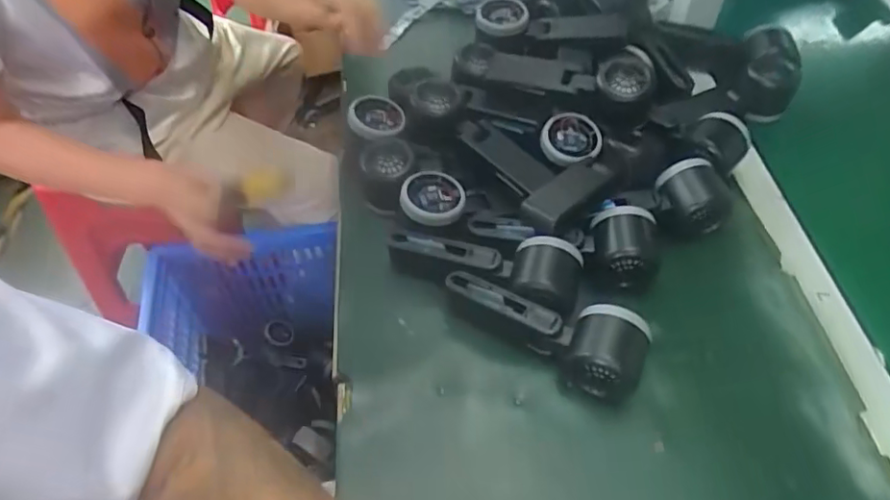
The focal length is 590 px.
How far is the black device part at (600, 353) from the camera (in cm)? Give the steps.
Edges: (624, 307), (590, 396)
Actual size ≈ 7.3 cm
Apparent size = √((624 - 590)² + (396 - 307)²) = 95 px
Distance = focal length × actual size / apparent size = 590 × 7.3 / 95 = 45.3 cm
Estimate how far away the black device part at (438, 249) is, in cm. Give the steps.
Edges: (389, 237), (502, 262)
Actual size ≈ 9.8 cm
Apparent size = √((502 - 389)² + (262 - 237)²) = 116 px
Distance = focal length × actual size / apparent size = 590 × 9.8 / 116 = 49.8 cm
